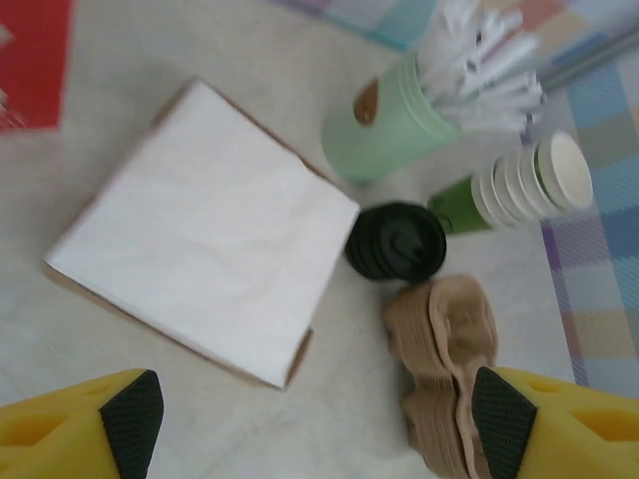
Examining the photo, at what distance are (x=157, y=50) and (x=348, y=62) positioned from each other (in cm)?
27.1

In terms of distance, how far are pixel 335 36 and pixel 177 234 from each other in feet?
1.323

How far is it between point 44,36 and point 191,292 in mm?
189

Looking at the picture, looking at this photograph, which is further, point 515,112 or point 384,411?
point 384,411

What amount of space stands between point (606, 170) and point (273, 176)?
696 millimetres

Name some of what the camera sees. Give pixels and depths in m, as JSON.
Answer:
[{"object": "white napkins", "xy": [205, 230], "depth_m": 0.320}]

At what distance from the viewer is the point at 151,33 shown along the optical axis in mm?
400

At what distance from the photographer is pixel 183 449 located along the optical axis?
329mm

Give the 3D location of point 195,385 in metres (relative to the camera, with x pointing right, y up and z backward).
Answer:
(-0.105, -0.129, -0.346)

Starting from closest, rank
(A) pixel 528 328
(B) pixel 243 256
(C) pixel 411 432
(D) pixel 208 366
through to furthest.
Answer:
1. (B) pixel 243 256
2. (D) pixel 208 366
3. (C) pixel 411 432
4. (A) pixel 528 328

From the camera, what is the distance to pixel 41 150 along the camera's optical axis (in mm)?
322

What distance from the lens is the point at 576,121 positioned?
2.539 feet

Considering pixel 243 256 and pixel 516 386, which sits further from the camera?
pixel 243 256

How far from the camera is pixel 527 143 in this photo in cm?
83.8

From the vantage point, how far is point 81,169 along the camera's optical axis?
33.5 cm

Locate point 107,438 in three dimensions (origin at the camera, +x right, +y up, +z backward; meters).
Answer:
(-0.038, -0.036, -0.071)

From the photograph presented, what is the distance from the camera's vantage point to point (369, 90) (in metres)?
0.429

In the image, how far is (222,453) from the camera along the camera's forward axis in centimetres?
34.5
